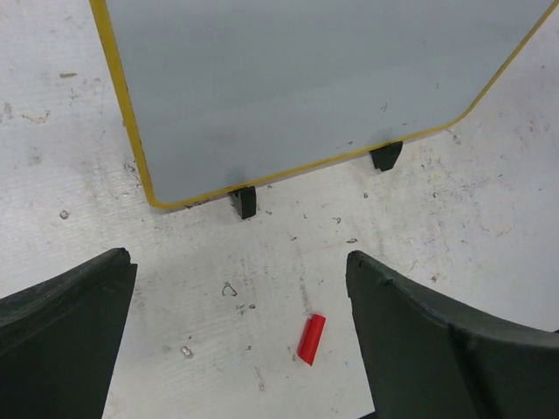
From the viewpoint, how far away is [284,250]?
331 millimetres

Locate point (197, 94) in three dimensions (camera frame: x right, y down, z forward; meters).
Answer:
(-0.044, -0.061, 0.199)

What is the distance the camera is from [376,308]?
0.368ft

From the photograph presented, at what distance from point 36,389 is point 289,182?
0.274m

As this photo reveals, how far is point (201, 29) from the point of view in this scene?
0.553ft

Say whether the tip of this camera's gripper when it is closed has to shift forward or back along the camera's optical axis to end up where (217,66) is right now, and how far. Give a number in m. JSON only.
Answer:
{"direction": "forward", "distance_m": 0.041}

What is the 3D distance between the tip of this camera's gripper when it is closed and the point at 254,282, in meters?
0.178

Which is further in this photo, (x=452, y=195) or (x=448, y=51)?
(x=452, y=195)

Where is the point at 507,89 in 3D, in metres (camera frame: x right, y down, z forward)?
(0.246, -0.130, 0.428)

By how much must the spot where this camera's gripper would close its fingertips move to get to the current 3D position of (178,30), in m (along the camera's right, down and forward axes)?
(-0.028, -0.098, 0.016)

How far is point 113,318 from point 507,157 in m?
0.430

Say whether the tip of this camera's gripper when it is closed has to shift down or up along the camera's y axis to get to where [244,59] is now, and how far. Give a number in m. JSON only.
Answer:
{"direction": "up", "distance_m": 0.096}

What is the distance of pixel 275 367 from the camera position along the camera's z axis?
0.321 m

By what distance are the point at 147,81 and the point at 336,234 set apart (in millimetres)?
223

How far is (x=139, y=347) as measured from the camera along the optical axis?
28.7 cm

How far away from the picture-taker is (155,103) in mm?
192

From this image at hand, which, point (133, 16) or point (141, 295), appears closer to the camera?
point (133, 16)

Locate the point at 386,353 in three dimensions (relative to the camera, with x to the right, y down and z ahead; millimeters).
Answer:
(29, 39, 103)

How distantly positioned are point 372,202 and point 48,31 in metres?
0.310

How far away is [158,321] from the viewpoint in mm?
293

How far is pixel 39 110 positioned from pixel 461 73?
324 mm

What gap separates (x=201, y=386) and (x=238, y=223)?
0.448 ft

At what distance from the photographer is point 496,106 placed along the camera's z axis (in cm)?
42.1

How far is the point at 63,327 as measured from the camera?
0.090m

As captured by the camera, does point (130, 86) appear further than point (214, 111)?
No

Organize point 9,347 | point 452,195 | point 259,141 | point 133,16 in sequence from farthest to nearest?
1. point 452,195
2. point 259,141
3. point 133,16
4. point 9,347

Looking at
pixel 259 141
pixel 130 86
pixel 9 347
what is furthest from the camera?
pixel 259 141
